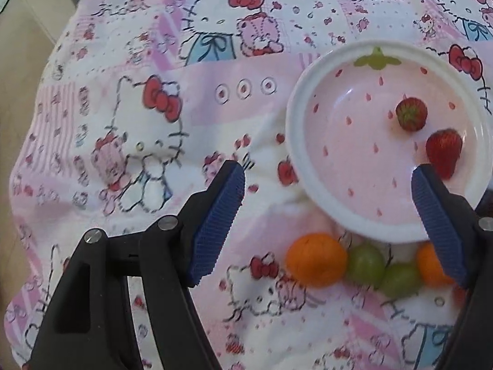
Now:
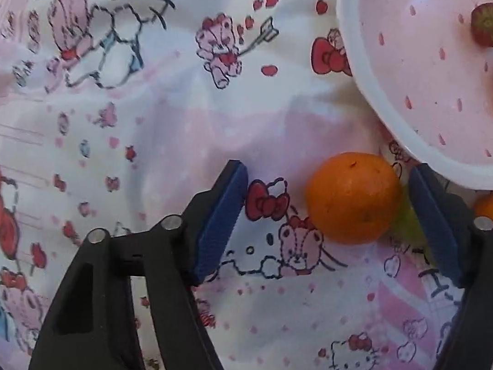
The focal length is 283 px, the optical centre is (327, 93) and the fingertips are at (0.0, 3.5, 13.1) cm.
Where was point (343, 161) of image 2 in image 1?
[302, 240]
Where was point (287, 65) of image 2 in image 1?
[263, 183]
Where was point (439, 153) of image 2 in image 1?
[376, 224]
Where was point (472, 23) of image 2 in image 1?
[397, 117]
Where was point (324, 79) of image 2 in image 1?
[288, 188]
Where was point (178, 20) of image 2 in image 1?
[188, 160]
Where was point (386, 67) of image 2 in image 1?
[330, 172]
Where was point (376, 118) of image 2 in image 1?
[324, 211]
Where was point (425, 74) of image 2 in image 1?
[363, 167]
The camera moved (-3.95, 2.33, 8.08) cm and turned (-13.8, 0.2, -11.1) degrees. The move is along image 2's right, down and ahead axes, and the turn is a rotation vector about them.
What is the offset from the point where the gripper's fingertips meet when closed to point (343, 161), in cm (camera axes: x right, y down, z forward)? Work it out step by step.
In image 1: (302, 240)
Lens distortion: too large to triangulate
Depth ≈ 11.5 cm
Right of the camera = (x - centre x) × depth / focal length = (343 - 327) × 11.5 / 283 = 0.7 cm
Down from the camera = (y - centre y) × depth / focal length = (161 - 93) × 11.5 / 283 = 2.8 cm
From the fingertips = (right, down, depth) - fingertips = (0.7, 2.8, 11.5) - (0.0, 3.5, 13.1) = (0.7, -0.7, -1.6) cm
Between the fingers? maybe
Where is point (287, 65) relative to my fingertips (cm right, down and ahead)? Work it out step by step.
In image 1: (263, 183)
Lens distortion: too large to triangulate
Depth ≈ 14.8 cm
Right of the camera = (x - centre x) × depth / focal length = (287 - 327) × 14.8 / 283 = -2.1 cm
Down from the camera = (y - centre y) × depth / focal length = (65 - 93) × 14.8 / 283 = -1.5 cm
From the fingertips = (right, down, depth) - fingertips = (-2.1, -1.5, 14.8) - (0.0, 3.5, 13.1) = (-2.1, -5.0, 1.7) cm
Between the fingers? no
